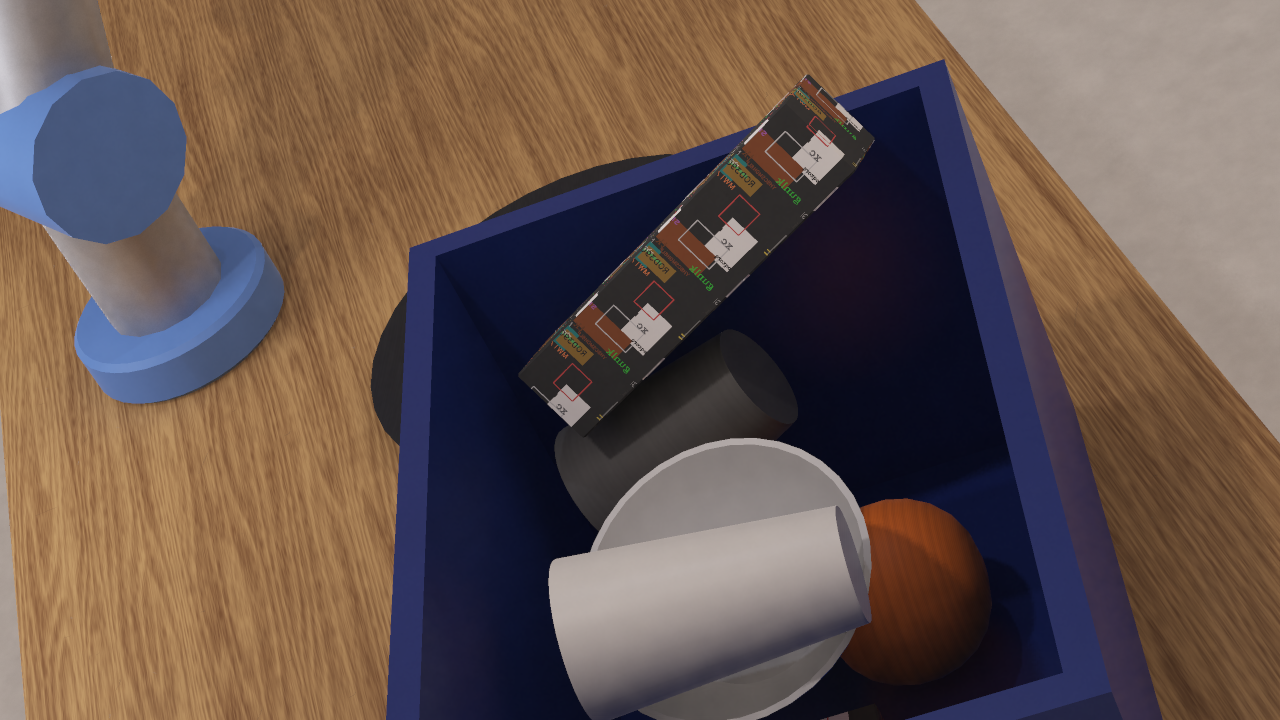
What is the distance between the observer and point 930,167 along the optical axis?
1092 millimetres

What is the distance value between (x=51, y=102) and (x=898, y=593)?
0.62m

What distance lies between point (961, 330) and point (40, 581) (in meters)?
0.59

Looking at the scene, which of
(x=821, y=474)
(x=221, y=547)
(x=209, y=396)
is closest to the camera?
(x=821, y=474)

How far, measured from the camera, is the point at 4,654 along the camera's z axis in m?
2.75

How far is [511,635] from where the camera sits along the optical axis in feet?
3.39

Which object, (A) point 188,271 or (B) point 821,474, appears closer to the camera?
(B) point 821,474

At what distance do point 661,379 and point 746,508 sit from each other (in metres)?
0.10

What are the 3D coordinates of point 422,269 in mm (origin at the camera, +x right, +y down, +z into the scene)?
(-99, -41, 1107)

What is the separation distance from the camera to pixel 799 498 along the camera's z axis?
1.02m

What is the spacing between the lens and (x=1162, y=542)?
111.7 cm

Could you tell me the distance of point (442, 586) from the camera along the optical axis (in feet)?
3.17

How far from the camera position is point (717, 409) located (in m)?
1.08

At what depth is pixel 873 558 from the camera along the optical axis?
1.06m

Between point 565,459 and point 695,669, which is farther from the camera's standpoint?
point 565,459

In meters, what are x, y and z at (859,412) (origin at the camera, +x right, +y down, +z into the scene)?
(0.107, 0.026, 1.182)

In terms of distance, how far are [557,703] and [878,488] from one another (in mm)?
228
